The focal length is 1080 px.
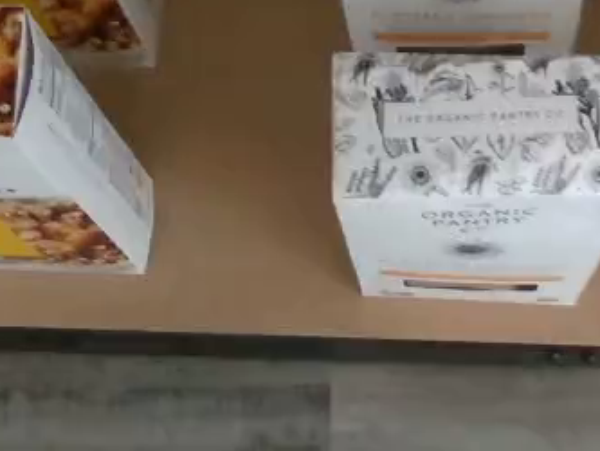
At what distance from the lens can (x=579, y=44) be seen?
644 millimetres

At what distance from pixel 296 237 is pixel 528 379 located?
17.1 centimetres

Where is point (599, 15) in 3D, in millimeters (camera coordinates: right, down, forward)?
(177, -124, 648)

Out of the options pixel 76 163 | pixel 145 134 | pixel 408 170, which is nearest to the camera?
pixel 408 170

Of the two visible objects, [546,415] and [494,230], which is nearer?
[494,230]

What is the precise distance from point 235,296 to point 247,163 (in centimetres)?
8.0

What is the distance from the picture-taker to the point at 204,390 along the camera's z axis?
67.9cm

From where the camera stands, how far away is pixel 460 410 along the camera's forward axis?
0.66 metres

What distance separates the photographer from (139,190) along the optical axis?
23.93 inches

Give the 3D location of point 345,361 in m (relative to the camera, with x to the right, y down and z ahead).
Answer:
(0.028, 0.085, 0.673)

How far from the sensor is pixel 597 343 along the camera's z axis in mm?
586

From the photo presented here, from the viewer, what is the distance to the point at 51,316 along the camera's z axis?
24.74 inches

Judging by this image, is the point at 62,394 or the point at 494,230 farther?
the point at 62,394

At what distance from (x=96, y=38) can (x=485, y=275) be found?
0.854ft

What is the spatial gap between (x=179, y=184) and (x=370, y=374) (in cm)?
16.5

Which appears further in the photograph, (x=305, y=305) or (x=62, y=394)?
(x=62, y=394)

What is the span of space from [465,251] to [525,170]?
3.03 inches

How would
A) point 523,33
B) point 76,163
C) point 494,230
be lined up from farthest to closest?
point 523,33 > point 76,163 > point 494,230

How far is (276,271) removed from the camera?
24.38 inches

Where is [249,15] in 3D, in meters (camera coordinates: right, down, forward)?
(-0.030, -0.125, 0.669)

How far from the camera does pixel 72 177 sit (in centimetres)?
49.9

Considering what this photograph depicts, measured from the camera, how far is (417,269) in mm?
535

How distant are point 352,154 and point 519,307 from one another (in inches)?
7.85
